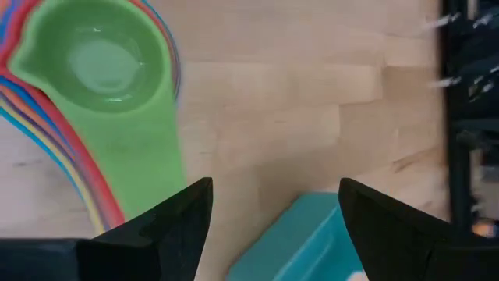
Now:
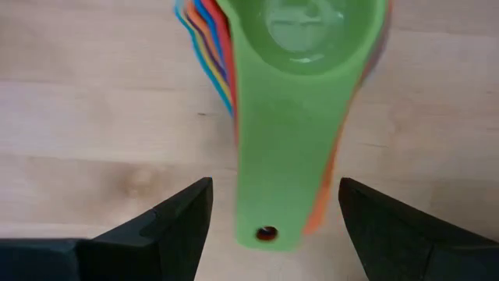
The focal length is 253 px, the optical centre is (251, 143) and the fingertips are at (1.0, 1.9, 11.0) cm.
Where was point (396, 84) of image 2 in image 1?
[205, 103]
